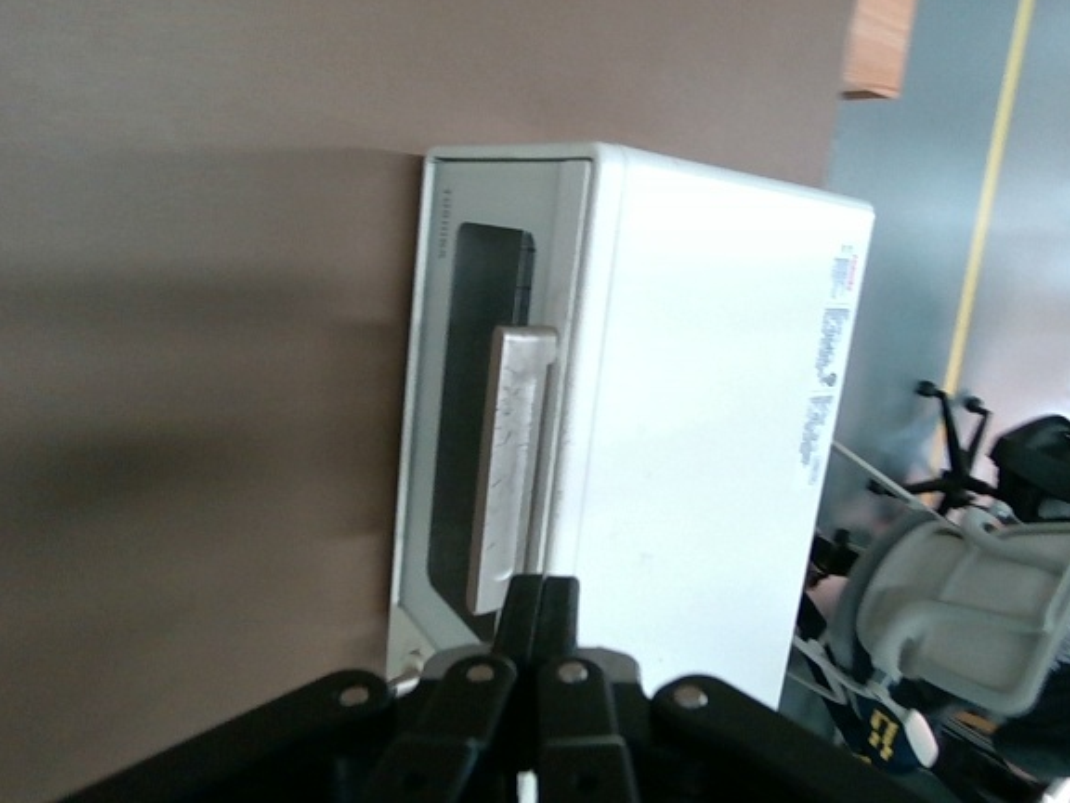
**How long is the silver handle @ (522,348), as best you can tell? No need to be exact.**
Approximately 0.13 metres.

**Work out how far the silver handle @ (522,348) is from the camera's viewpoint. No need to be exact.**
Approximately 0.31 metres.

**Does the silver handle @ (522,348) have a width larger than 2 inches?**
No.

